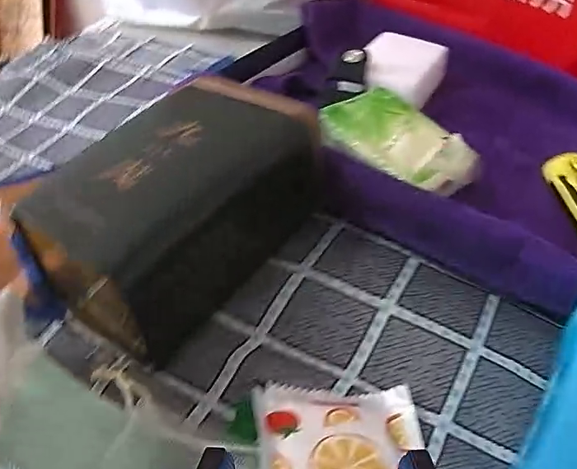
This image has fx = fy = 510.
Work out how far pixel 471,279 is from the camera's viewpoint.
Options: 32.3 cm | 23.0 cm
23.0 cm
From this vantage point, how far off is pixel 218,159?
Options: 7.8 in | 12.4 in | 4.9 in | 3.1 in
7.8 in
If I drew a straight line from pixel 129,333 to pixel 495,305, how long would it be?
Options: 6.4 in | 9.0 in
6.4 in
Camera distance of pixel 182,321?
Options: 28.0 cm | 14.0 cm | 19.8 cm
19.8 cm
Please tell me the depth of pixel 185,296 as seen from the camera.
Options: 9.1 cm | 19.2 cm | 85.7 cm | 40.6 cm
19.2 cm
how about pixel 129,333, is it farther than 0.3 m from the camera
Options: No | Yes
No
